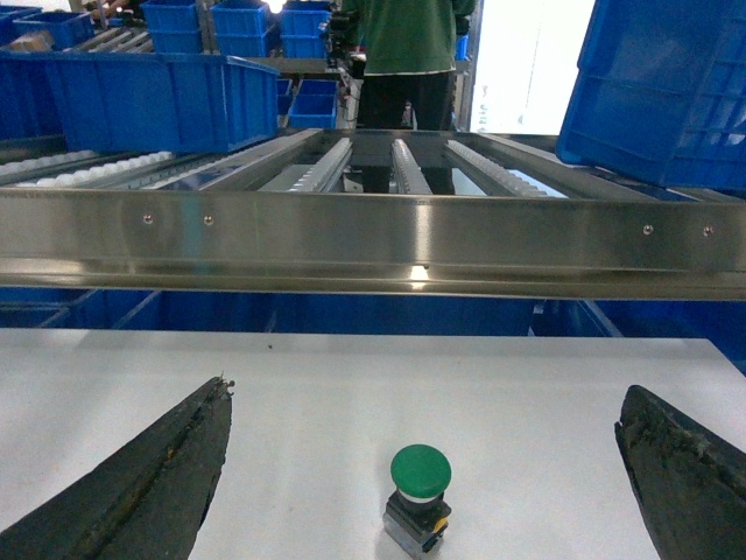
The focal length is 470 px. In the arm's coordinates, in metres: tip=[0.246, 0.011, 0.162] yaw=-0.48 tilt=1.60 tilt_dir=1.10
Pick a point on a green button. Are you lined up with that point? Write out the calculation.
Green button: at (419, 469)
Going straight down, the gripper lands: below the image
Offset right in the image ~ 0.015 m
Offset up in the image ~ 0.127 m
Image right, in the arm's axes = (cos(yaw), sin(yaw)) = (cos(-0.48), sin(-0.48)) = (0.887, -0.462)
Image up, in the arm's axes = (-sin(yaw), cos(yaw)) = (0.462, 0.887)
Move = offset right * image right + offset up * image up = 0.015 * (0.887, -0.462) + 0.127 * (0.462, 0.887) = (0.072, 0.106) m
Target = tip + move = (0.246, 0.011) + (0.072, 0.106) = (0.318, 0.117) m
Distance to move = sqrt(0.072**2 + 0.106**2) = 0.128 m
Lined up (within 0.02 m)? 0.128 >= 0.02, so no
